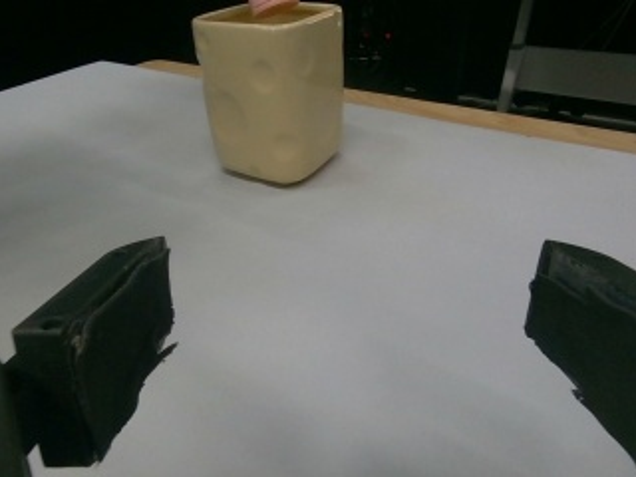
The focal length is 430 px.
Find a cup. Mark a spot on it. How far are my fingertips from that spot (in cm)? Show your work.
Where the fingertips would meet: pixel (339, 263), depth ~ 11.2 cm
Cup: pixel (269, 56), depth ~ 25.9 cm
Ahead = object depth - fingertip depth = 25.9 - 11.2 = 14.7 cm
Right of the fingertips ~ -3.0 cm
Down from the fingertips ~ -11.5 cm
Straight-line distance = sqrt(ahead**2 + right**2 + down**2) = sqrt(14.7**2 + (-3.0)**2 + (-11.5)**2) = 18.9 cm
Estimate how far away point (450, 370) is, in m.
0.19
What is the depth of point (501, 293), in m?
0.22
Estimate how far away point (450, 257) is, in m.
0.25
